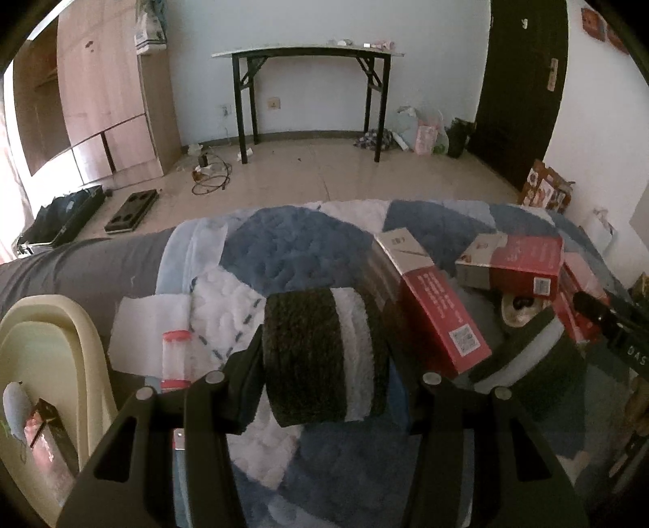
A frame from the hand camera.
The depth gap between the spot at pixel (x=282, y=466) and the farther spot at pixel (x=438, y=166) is 1.36 meters.
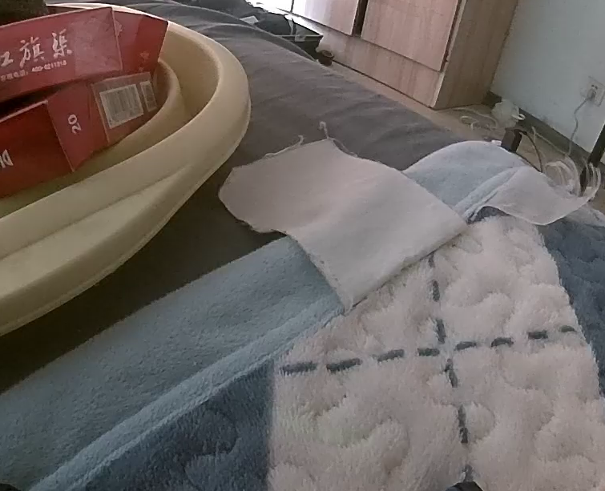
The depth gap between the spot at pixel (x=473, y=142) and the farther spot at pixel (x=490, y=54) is 1.43 meters.
